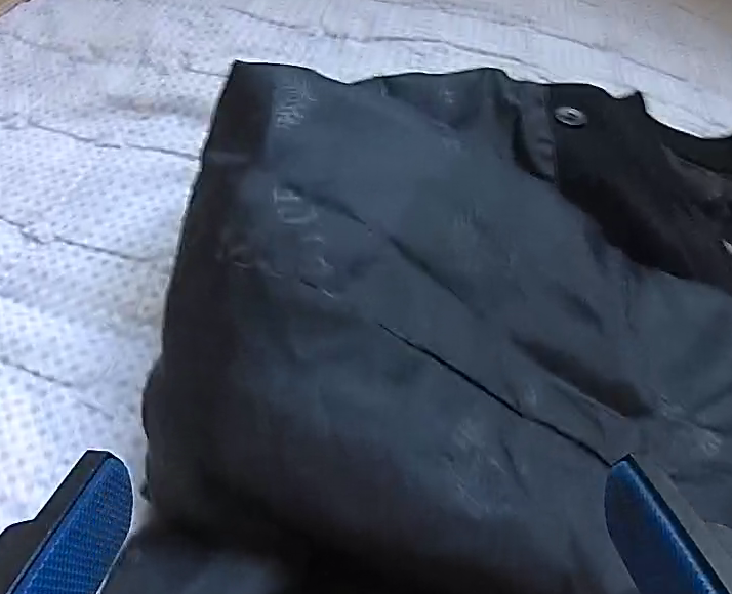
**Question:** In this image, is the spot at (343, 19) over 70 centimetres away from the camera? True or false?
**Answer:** false

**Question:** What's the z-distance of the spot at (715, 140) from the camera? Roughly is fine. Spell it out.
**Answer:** thirty-six centimetres

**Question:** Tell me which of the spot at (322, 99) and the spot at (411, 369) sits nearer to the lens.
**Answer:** the spot at (411, 369)

